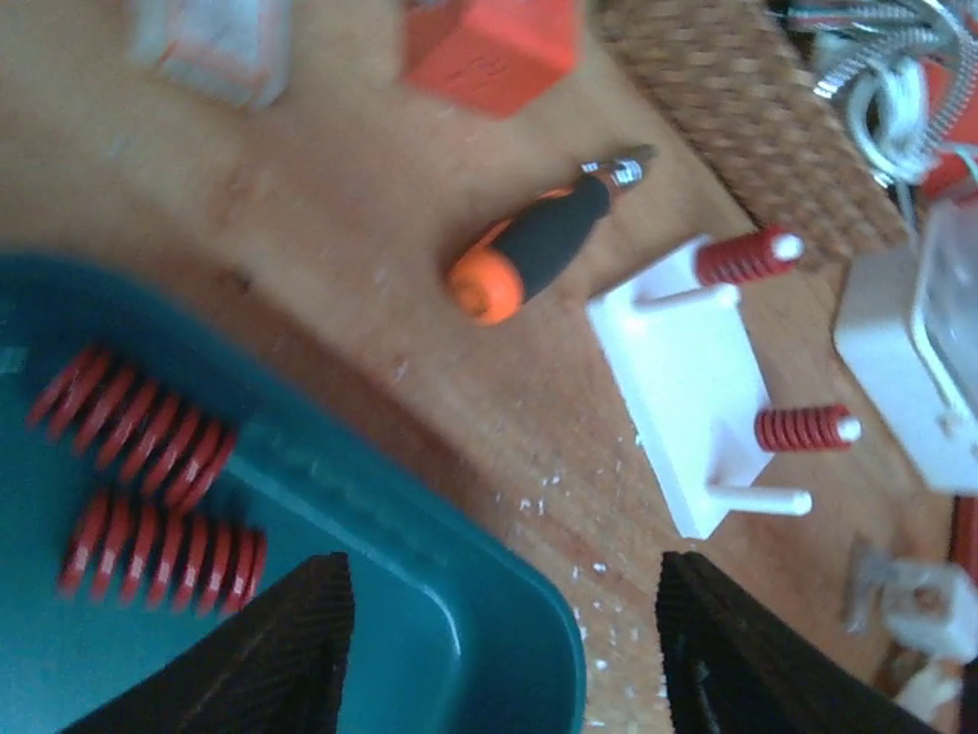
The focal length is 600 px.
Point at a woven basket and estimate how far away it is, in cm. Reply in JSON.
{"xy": [714, 61], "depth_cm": 35.0}
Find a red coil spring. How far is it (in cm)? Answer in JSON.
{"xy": [141, 421], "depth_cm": 17.6}
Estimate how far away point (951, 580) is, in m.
0.489
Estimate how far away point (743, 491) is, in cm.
34.3
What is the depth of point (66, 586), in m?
0.167
